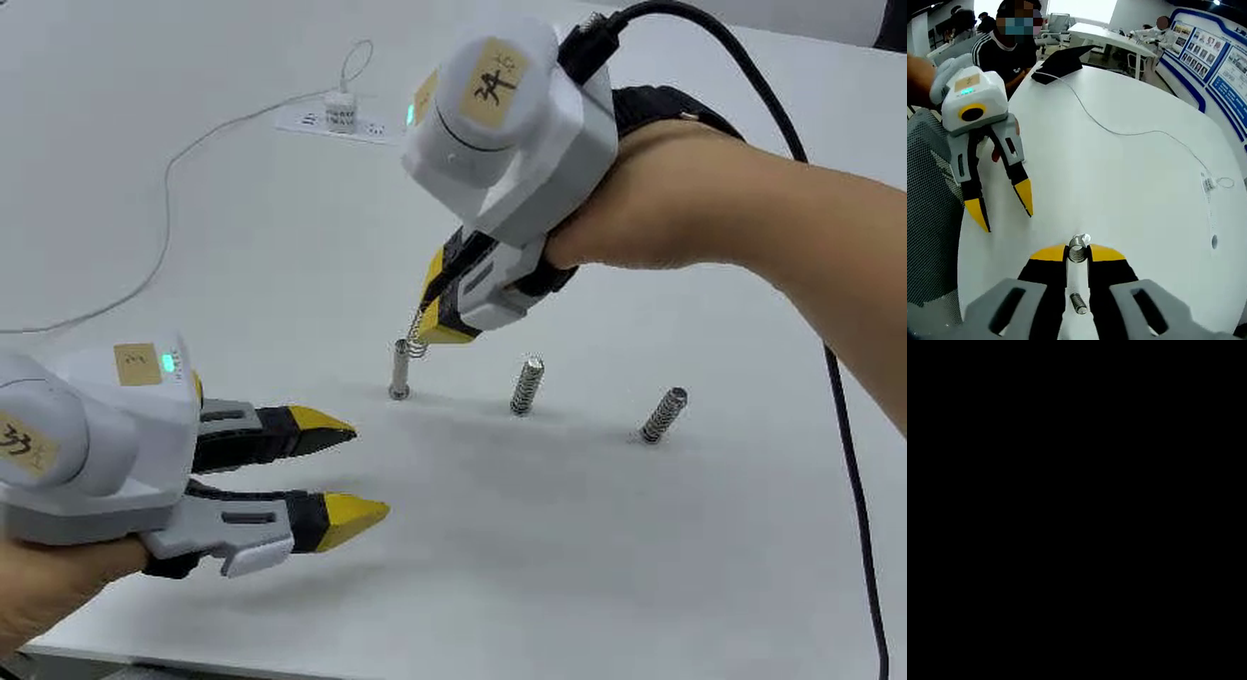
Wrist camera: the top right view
> Checking: how far is the spring at (1075, 248) from my camera right now?
A) 21.8 cm
B) 82.2 cm
C) 42.3 cm
D) 11.2 cm
D
> Estimate the real-world distance between point (1148, 255) and the spring at (1075, 248).
A) 54.9 cm
B) 38.5 cm
C) 26.9 cm
D) 18.9 cm
D
> Need to know how much deeper point (1167, 134) is than point (1010, 217).
A) 25.3 cm
B) 17.6 cm
C) 36.2 cm
B
> Please verify whether the lens is less than 56 cm from point (1156, 207).
A) No
B) Yes
B
